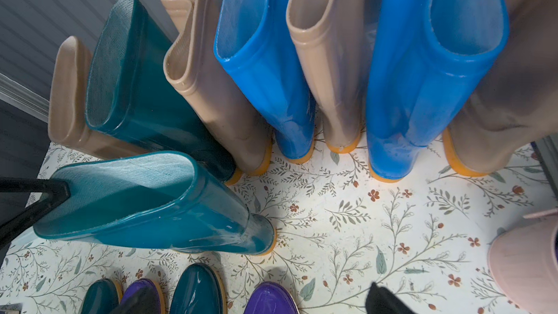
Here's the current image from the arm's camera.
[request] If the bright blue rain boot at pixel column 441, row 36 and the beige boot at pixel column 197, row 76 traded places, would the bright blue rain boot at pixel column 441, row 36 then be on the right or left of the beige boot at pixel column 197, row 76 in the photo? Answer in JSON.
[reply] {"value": "left"}
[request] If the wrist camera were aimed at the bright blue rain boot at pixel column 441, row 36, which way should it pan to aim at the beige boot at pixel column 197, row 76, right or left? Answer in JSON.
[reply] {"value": "left"}
